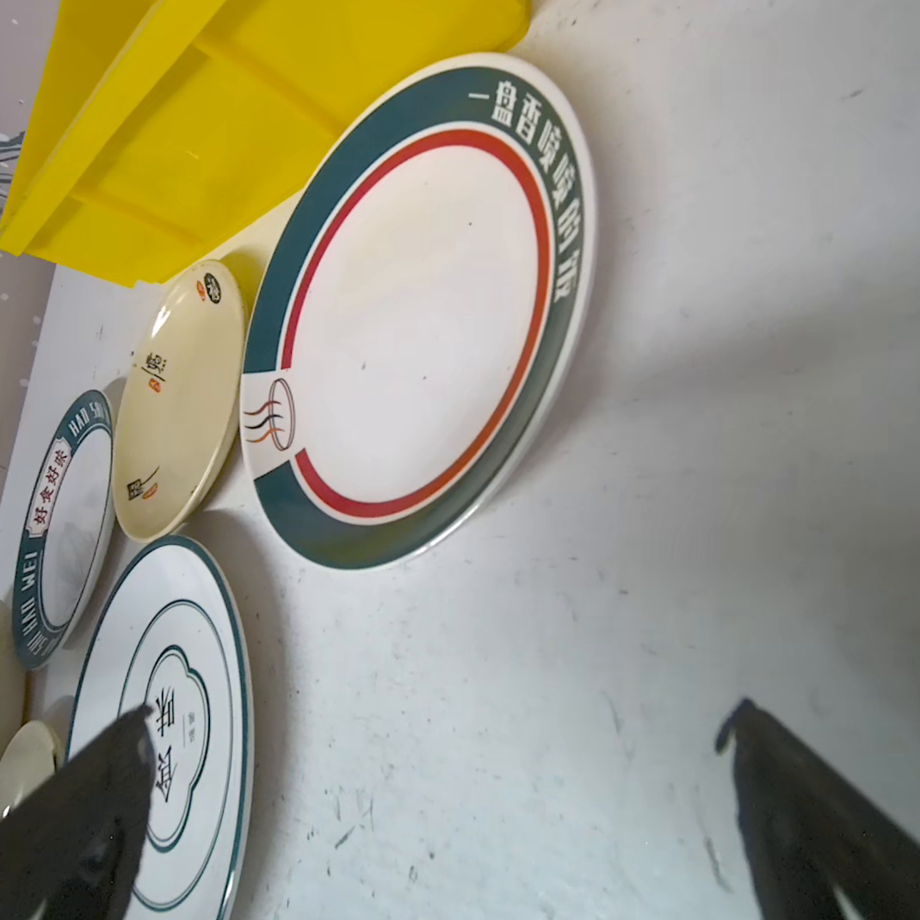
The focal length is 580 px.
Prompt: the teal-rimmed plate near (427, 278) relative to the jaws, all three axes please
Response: 0.2 inches left, 1.2 inches up, 6.2 inches forward

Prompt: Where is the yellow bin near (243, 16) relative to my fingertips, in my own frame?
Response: 2.7 inches left, 4.4 inches up, 7.2 inches forward

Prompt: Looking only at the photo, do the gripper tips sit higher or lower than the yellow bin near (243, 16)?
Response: lower

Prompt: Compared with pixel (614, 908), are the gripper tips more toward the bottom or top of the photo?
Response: top

